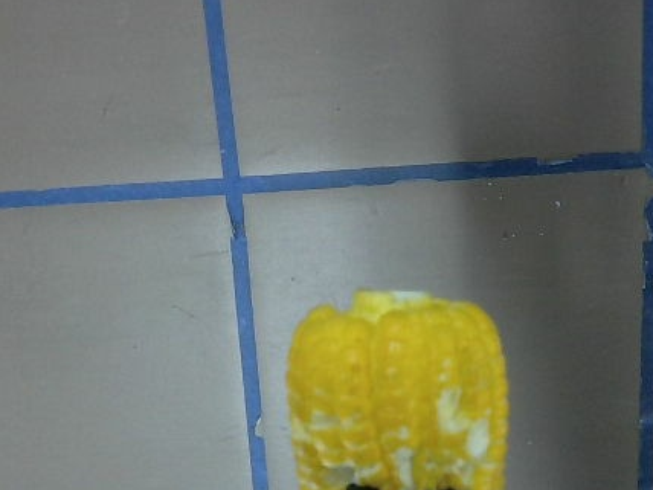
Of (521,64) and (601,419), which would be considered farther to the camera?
(601,419)

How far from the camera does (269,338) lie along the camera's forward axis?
42.9cm

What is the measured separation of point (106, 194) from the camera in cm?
42.3

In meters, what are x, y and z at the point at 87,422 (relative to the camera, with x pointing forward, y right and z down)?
(0.452, -0.153, 0.113)

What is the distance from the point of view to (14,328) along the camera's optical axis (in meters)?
0.45

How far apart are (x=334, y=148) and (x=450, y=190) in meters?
0.07

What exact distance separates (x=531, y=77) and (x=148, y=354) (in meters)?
0.28

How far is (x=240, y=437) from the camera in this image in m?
0.44

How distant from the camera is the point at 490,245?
40.5 centimetres

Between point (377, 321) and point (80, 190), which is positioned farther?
point (80, 190)

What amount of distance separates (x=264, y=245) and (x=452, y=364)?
28.1cm

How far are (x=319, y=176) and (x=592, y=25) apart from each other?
6.63 inches

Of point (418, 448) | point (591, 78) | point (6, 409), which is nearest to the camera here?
point (418, 448)

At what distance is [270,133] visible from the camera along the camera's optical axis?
0.41 meters

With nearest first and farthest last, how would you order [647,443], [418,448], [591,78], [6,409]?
1. [418,448]
2. [591,78]
3. [647,443]
4. [6,409]

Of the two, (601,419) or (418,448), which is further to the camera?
(601,419)

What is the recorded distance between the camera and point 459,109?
39.3 centimetres

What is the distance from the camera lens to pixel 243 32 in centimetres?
39.8

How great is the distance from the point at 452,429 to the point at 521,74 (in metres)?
0.29

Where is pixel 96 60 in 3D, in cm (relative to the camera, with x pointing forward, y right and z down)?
(40.9, -13.0, -10.5)

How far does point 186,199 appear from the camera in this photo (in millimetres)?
418

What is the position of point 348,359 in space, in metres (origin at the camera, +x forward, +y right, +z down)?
(0.147, 0.005, 0.024)

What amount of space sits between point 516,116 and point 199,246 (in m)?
0.20
